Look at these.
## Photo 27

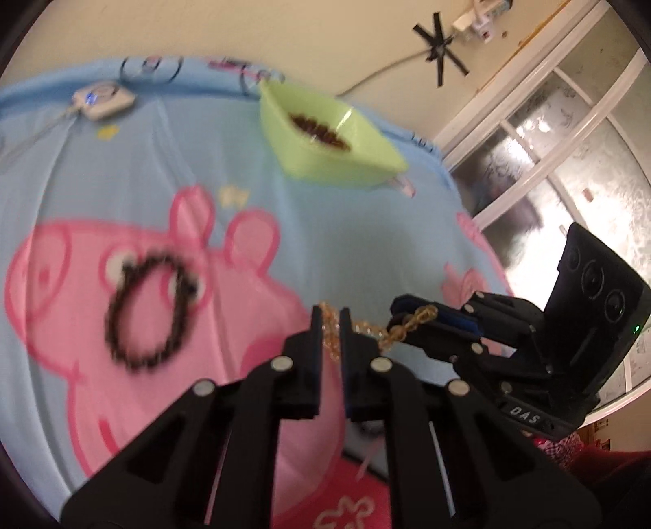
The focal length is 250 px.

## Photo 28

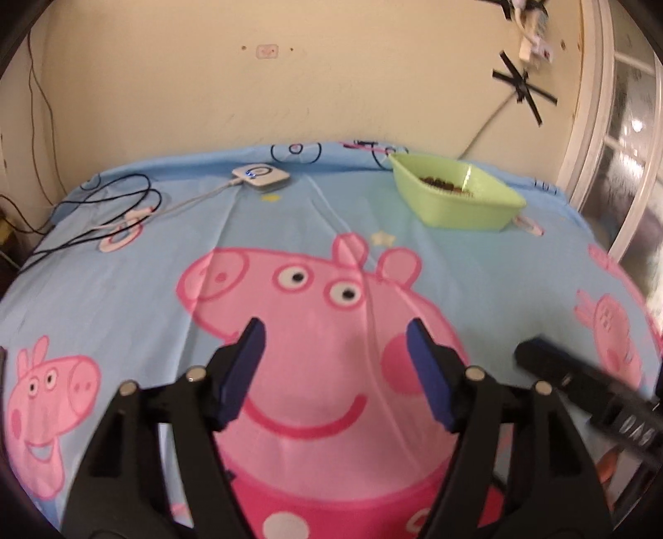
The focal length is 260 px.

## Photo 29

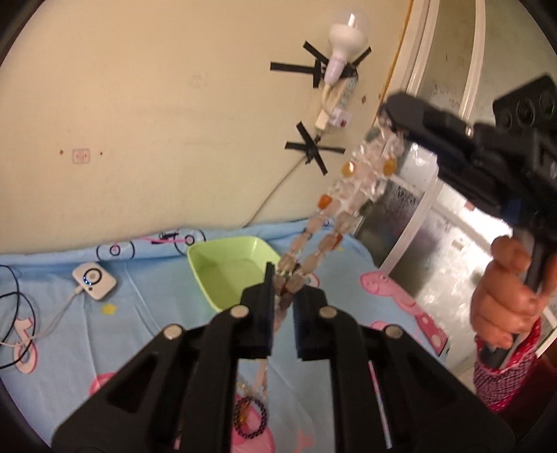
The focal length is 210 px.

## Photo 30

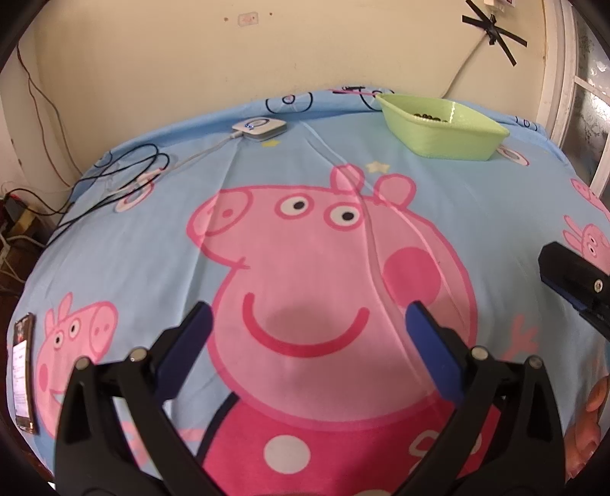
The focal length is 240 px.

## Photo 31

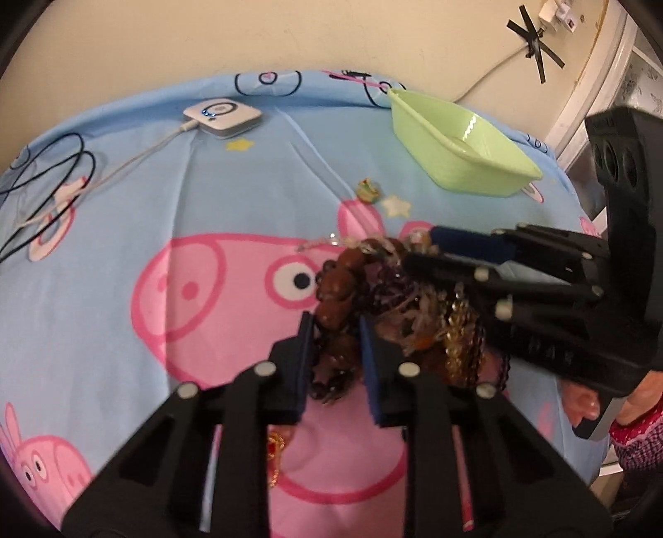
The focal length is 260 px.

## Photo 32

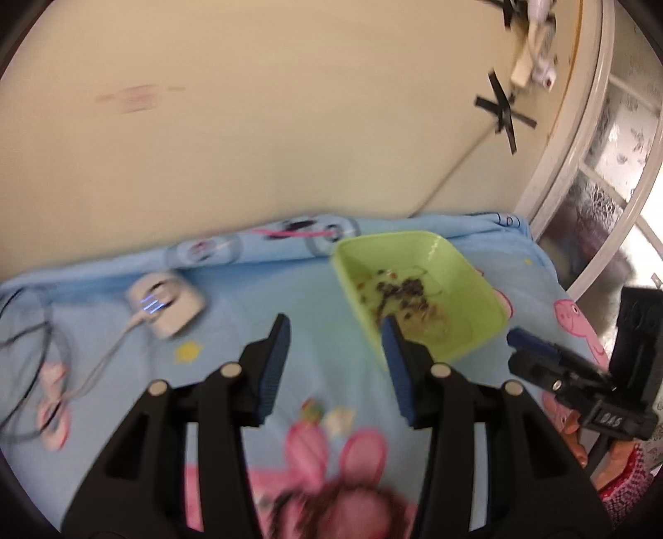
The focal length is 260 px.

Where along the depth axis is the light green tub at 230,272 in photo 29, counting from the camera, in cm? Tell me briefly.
Approximately 41.8 centimetres.

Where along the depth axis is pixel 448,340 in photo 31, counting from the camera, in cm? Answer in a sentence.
That's 12.0 centimetres.

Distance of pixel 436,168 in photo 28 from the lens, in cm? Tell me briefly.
Estimated at 38.0 centimetres.

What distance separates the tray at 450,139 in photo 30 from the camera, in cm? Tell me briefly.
Estimated at 21.9 centimetres.

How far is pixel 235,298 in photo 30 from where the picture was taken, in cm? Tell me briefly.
About 14.5 centimetres.

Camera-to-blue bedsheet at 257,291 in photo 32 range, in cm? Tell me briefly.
27.5 centimetres or so.

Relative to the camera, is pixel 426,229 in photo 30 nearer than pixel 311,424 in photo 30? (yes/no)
no

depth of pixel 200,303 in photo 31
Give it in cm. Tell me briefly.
Looks like 12.6 centimetres.

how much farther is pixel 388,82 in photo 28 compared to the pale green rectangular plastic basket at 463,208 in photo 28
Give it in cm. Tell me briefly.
Around 8.2 centimetres deeper.

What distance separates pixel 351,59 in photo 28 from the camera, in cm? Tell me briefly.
30.8 centimetres from the camera.

